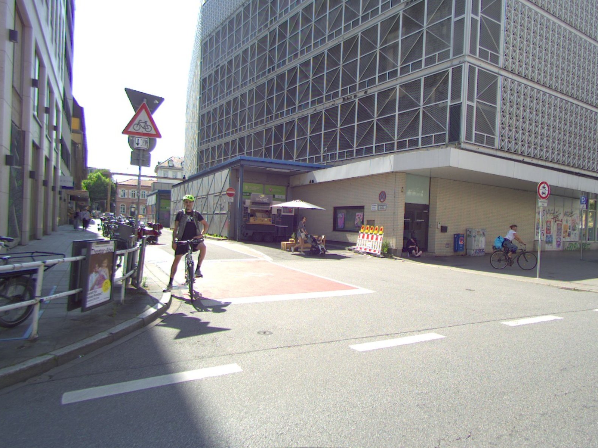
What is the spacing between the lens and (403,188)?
18350 mm

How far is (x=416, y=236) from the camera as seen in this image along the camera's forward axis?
71.4 feet

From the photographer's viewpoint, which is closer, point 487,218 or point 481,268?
point 481,268

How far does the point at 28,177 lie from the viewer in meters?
17.1

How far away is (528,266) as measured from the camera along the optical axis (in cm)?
1427

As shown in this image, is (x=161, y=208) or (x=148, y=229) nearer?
(x=148, y=229)

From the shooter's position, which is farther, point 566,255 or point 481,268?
point 566,255

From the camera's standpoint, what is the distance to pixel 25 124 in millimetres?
13713

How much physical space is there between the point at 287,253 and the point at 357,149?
11.1 m

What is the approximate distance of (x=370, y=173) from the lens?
63.0ft

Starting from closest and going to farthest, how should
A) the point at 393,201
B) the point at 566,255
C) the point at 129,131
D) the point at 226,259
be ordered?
the point at 129,131, the point at 226,259, the point at 393,201, the point at 566,255

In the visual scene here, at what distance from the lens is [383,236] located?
18.1 metres

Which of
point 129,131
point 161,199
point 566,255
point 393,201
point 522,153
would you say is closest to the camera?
point 129,131

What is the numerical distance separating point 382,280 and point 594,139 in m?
24.5

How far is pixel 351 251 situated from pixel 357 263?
14.7ft

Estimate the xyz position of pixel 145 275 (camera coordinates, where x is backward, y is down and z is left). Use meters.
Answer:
(-9.34, 1.25, 3.86)

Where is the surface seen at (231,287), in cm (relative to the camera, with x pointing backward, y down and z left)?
(-823, 137, 149)

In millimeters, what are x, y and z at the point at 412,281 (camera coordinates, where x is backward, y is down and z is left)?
(-9839, 1491, -3054)

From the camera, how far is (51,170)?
2430 centimetres

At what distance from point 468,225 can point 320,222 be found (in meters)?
8.61

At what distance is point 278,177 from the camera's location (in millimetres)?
26497

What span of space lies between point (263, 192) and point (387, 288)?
15678 millimetres

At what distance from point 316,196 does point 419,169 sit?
7.15 m
